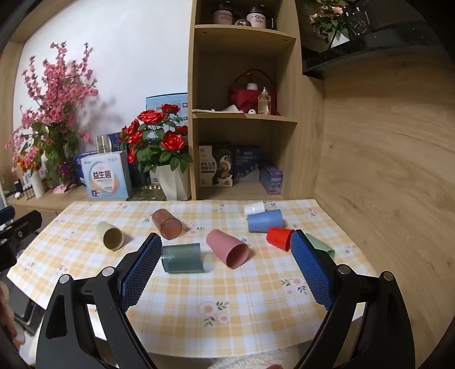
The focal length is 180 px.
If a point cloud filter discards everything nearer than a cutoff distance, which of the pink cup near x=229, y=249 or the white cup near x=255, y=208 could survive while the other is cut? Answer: the white cup
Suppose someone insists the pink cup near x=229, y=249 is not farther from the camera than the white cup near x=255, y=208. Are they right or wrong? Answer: right
